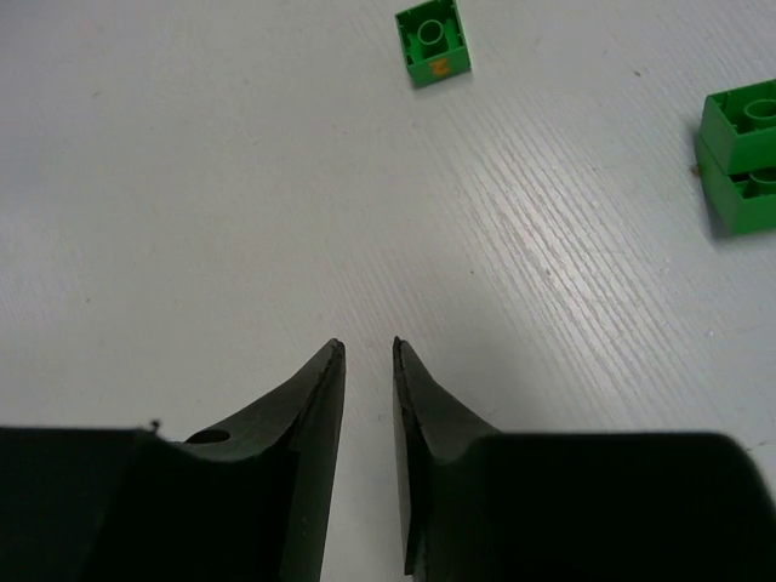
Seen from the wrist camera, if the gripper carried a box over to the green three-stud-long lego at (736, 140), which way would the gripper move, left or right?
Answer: Right
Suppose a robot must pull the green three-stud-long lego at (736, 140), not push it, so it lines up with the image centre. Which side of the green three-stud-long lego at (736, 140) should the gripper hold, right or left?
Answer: Left
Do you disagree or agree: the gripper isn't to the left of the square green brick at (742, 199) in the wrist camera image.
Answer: Disagree
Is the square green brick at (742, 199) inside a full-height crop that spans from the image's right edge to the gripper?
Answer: Yes
